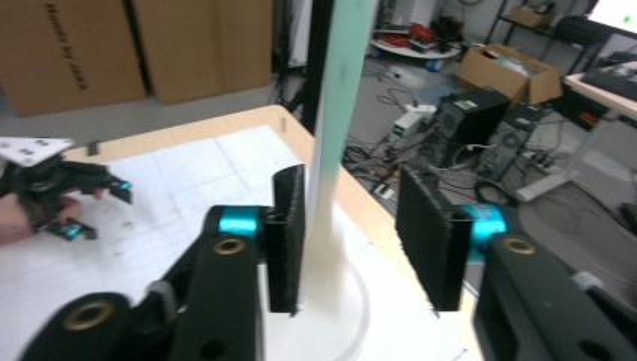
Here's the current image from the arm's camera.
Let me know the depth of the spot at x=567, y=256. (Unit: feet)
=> around 4.7 feet
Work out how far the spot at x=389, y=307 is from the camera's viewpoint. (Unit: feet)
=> around 1.5 feet
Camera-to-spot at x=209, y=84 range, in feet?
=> around 6.6 feet
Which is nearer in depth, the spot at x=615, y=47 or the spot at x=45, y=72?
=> the spot at x=45, y=72
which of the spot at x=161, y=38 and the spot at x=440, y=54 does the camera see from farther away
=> the spot at x=440, y=54
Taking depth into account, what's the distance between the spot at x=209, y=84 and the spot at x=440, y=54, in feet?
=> around 6.2 feet
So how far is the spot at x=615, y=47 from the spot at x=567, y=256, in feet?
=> around 5.6 feet
